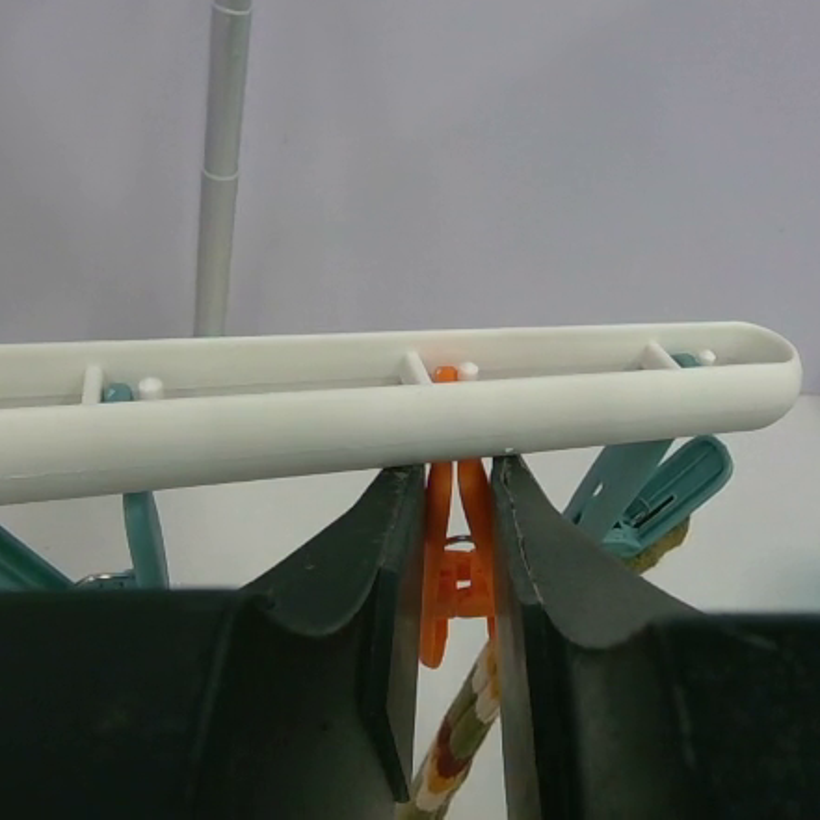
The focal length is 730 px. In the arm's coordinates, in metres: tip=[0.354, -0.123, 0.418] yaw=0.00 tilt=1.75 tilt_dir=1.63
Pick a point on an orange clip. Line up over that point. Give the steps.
Orange clip: pixel (456, 577)
Spot straight below the gripper: (456, 468)
Error right in the picture ≈ 0.003 m
Error up in the picture ≈ -0.019 m
Picture right, in the arm's axes = (cos(yaw), sin(yaw)) = (cos(0.00), sin(0.00)) = (1.000, 0.000)
Picture up, in the arm's axes = (-sin(yaw), cos(yaw)) = (0.000, 1.000)
Move = error right × picture right + error up × picture up = 0.003 × (1.000, 0.000) + (-0.019) × (0.000, 1.000) = (0.003, -0.019) m
Target = tip + move = (0.354, -0.123) + (0.003, -0.019) = (0.357, -0.142) m
Distance to move = √(0.003² + (-0.019)²) = 0.019 m
Already lined up (within 0.02 m)? 0.019 < 0.02, so yes
